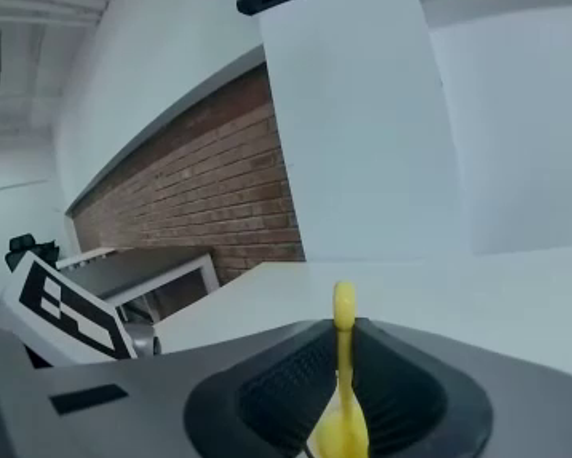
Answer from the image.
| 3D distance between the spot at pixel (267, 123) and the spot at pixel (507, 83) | 73.3 centimeters |
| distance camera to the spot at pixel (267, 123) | 80.4 centimeters |
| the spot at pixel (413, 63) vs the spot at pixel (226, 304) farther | the spot at pixel (226, 304) |
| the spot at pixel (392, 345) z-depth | 8.0 centimeters |
